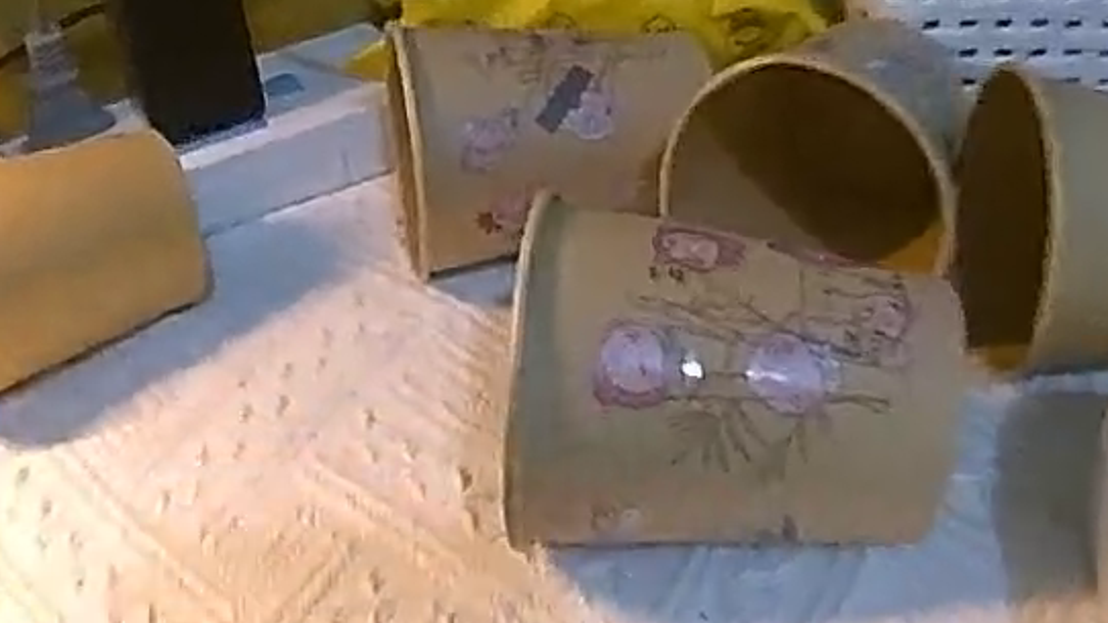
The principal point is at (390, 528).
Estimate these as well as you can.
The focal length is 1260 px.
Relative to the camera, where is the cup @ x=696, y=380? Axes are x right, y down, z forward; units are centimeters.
(5.6, -2.0, 21.6)

